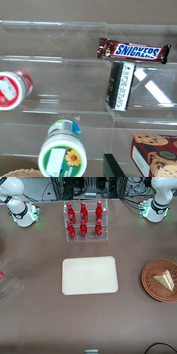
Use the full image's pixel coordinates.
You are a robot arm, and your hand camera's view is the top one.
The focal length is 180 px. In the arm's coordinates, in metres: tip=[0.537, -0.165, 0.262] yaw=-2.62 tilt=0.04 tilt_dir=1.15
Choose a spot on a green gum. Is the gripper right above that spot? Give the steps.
Green gum: pixel (63, 157)
Going straight down, the gripper lands at: (56, 134)
Offset right in the picture ≈ 0.009 m
Offset up in the picture ≈ -0.023 m
Picture right, in the arm's axes = (cos(yaw), sin(yaw)) = (cos(-2.62), sin(-2.62)) = (-0.867, -0.498)
Picture up, in the arm's axes = (-sin(yaw), cos(yaw)) = (0.498, -0.867)
Move = offset right · picture right + offset up · picture up = 0.009 · (-0.867, -0.498) + (-0.023) · (0.498, -0.867) = (-0.019, 0.015) m
New position = tip + move = (0.537, -0.165) + (-0.019, 0.015) = (0.518, -0.150) m
Distance to move = √((-0.019)² + 0.015²) = 0.024 m
Lined up (within 0.02 m)? 0.024 ≥ 0.02, so no
